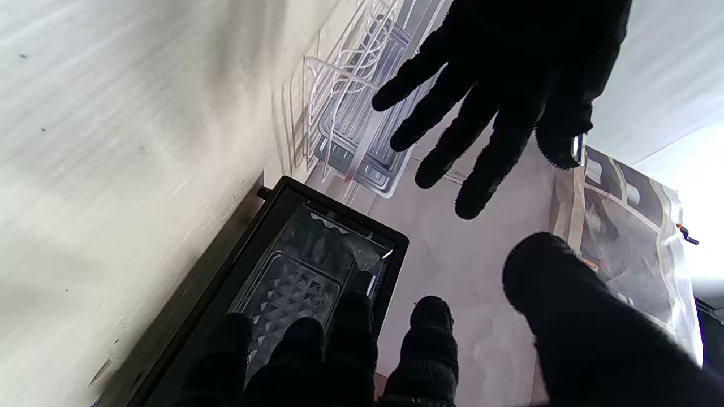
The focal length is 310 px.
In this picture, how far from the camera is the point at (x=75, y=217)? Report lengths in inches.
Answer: 5.2
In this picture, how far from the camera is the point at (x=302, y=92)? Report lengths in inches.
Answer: 13.6
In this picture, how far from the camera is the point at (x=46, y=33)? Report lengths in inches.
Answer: 3.5
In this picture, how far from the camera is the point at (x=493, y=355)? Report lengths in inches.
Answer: 25.1
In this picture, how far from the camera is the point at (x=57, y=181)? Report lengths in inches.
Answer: 4.6
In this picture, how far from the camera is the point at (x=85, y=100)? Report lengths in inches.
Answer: 4.4
